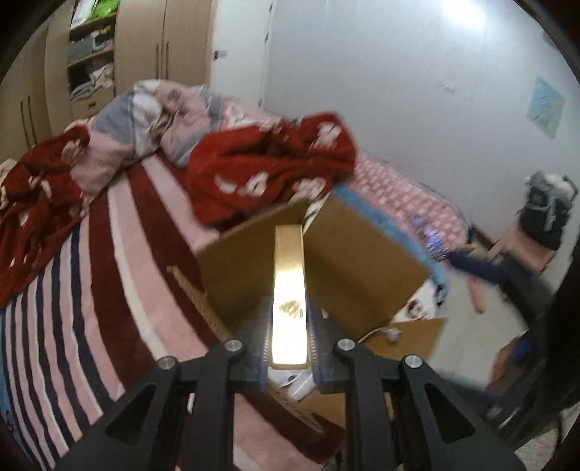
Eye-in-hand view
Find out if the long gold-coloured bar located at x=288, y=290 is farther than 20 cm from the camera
No
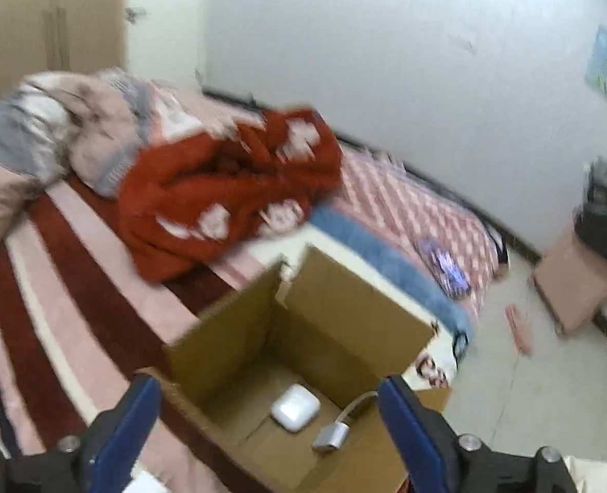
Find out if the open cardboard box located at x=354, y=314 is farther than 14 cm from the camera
Yes
